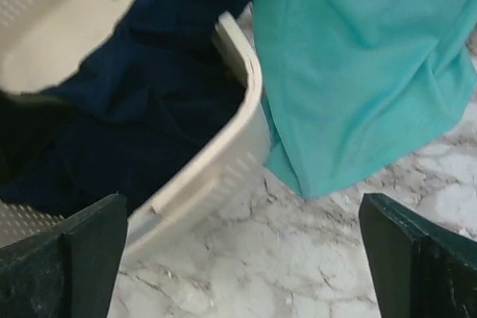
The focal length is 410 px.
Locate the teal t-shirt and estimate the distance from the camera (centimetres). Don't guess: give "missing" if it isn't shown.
(365, 54), 44.3 cm
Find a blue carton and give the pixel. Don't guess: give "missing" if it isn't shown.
missing
